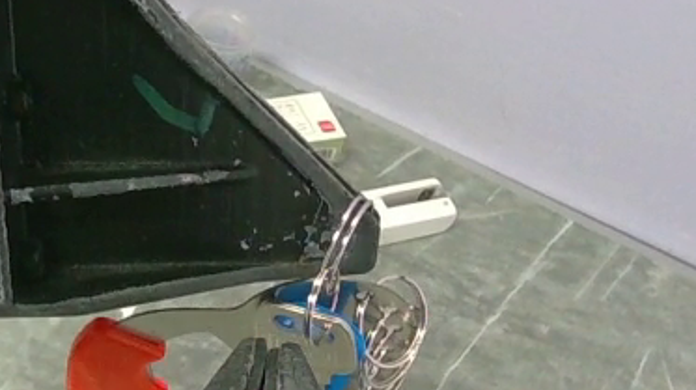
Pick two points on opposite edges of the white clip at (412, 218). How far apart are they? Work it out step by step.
Real size ≈ 4.3 cm
Opposite edges: (406, 184), (416, 237)
Apparent size = √((416 - 406)² + (237 - 184)²) = 54 px
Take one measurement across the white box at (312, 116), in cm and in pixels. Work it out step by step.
Real size ≈ 6.2 cm
Opposite edges: (292, 95), (344, 149)
Apparent size = √((344 - 292)² + (149 - 95)²) = 75 px
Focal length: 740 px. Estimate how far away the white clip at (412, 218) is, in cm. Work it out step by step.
Distance from the camera = focal length × real size / apparent size = 740 × 4.3 / 54 = 58.9 cm
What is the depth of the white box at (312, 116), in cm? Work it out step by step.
Distance from the camera = focal length × real size / apparent size = 740 × 6.2 / 75 = 61.2 cm
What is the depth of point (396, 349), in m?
0.174
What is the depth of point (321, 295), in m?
0.157
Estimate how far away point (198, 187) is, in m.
0.145
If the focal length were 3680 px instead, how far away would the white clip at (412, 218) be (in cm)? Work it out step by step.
Distance from the camera = focal length × real size / apparent size = 3680 × 4.3 / 54 = 293.0 cm
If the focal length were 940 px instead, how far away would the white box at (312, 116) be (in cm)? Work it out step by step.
Distance from the camera = focal length × real size / apparent size = 940 × 6.2 / 75 = 77.7 cm
